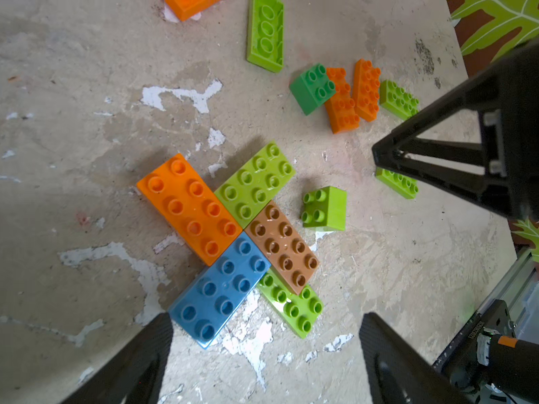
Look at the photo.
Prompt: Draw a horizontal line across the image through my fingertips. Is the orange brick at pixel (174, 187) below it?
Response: No.

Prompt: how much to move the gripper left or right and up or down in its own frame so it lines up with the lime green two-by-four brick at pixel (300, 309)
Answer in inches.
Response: Shift 1.0 inches to the right and 2.7 inches down.

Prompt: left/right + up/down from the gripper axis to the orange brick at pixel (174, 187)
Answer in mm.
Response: To center the orange brick at pixel (174, 187) on the tool axis, the gripper moves 58 millimetres to the left and 31 millimetres up.

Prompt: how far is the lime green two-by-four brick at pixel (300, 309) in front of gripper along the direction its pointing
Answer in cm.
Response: Around 6.1 centimetres to go.

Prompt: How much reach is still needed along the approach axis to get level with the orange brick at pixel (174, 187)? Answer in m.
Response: Around 0.065 metres to go.

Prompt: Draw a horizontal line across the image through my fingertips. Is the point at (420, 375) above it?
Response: No.

